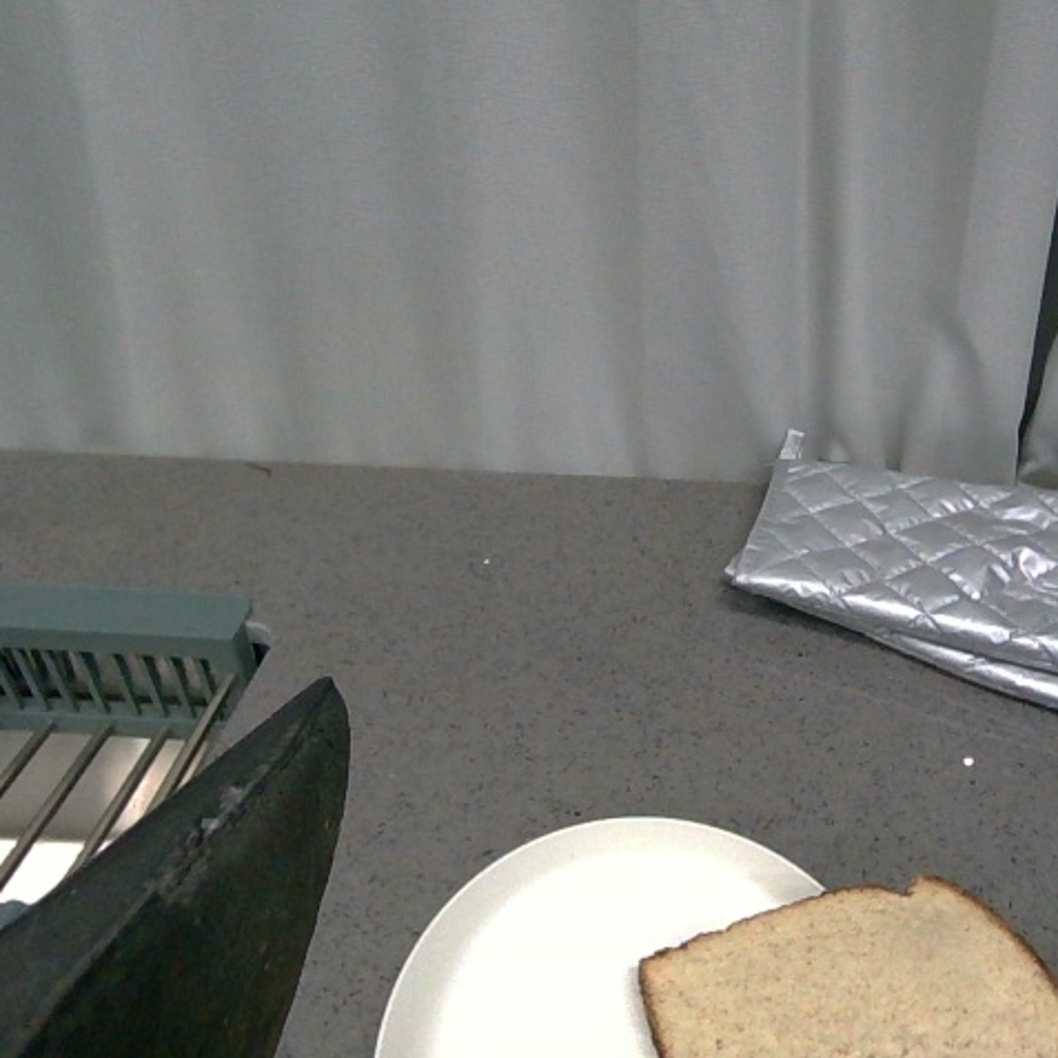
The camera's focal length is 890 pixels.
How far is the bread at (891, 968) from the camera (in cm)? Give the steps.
Real size ≈ 14.5 cm
Edge pixels: (639, 968), (1043, 968)
Size in the image = 1043 - 639 = 404 px
Depth = focal length * real size / size in the image = 890 * 14.5 / 404 = 31.9 cm
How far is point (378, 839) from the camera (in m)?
0.393
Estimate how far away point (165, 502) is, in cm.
62.0
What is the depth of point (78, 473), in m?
0.649
